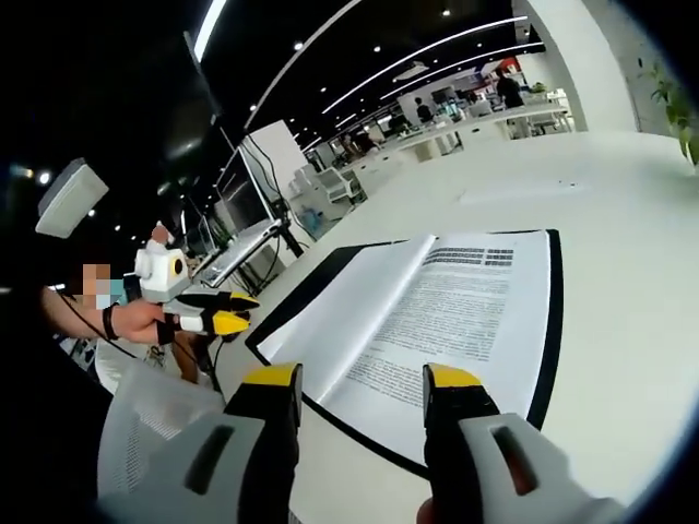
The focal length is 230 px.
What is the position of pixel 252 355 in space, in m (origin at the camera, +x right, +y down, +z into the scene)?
(-0.189, 0.156, 0.358)

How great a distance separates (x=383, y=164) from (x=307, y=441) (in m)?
2.78

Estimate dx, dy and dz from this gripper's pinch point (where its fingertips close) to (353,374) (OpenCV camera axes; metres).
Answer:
(-0.010, 0.049, 0.094)

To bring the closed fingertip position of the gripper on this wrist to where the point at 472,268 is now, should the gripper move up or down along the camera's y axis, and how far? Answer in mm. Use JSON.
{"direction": "up", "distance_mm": 61}

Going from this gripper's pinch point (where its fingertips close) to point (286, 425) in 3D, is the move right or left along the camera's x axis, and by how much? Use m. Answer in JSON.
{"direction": "left", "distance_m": 0.029}

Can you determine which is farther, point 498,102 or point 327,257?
point 498,102

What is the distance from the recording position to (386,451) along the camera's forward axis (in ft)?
0.46

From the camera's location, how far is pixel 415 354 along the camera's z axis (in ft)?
0.67

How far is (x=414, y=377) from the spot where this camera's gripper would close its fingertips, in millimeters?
81

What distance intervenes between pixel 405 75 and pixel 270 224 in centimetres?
592.7

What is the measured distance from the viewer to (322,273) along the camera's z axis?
49.7 centimetres

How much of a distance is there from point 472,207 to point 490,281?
0.773ft

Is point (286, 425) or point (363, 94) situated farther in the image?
point (363, 94)

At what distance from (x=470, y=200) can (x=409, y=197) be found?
0.801 feet

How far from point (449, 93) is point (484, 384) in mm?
5692

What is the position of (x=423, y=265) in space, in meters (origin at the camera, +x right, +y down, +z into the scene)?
(0.090, -0.002, 0.317)

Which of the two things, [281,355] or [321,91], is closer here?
[281,355]

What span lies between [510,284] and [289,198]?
4312 millimetres

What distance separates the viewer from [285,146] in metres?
4.10

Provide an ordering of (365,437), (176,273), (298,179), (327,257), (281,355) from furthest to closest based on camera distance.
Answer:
(298,179)
(327,257)
(281,355)
(176,273)
(365,437)

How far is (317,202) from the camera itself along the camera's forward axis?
3.77 m

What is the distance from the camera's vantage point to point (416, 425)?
14.4 centimetres

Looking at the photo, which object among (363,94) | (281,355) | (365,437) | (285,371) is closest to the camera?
(285,371)

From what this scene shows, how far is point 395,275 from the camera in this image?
0.34 meters

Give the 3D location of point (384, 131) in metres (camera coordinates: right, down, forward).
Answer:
(0.612, -3.214, 4.755)

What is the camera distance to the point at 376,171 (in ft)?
8.84

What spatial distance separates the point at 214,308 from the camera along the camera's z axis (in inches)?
11.52
